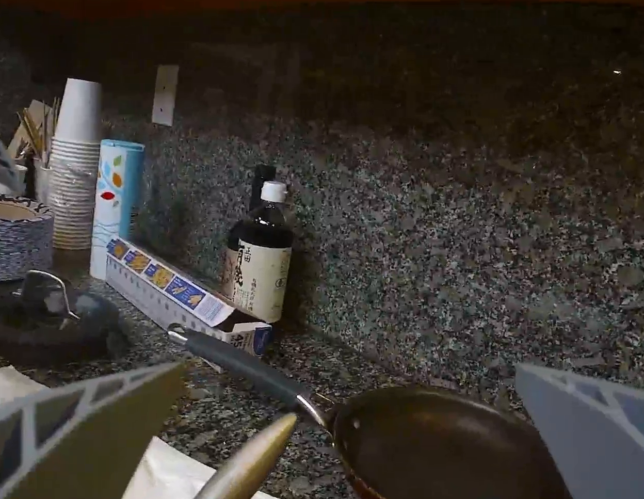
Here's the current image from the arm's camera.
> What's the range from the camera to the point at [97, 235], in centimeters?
77
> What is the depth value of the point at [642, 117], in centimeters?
43
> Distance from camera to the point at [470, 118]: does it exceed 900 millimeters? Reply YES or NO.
NO
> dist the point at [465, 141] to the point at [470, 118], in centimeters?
3
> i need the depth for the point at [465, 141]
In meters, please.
0.55
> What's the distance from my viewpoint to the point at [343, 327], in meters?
0.68
